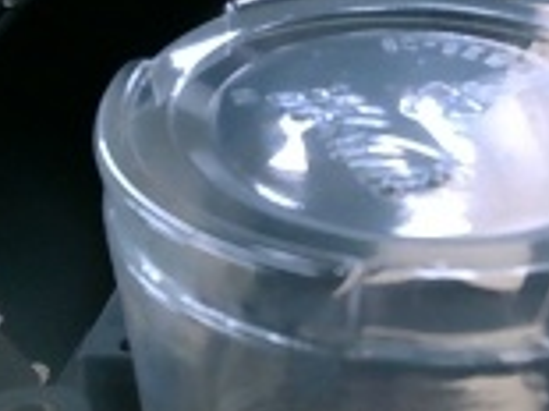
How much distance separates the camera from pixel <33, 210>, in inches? It's about 48.6 in away.
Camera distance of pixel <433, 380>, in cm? It's about 6.7 cm away.
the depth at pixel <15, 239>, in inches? It's roughly 48.4 in from the lens.
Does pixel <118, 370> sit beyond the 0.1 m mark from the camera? No
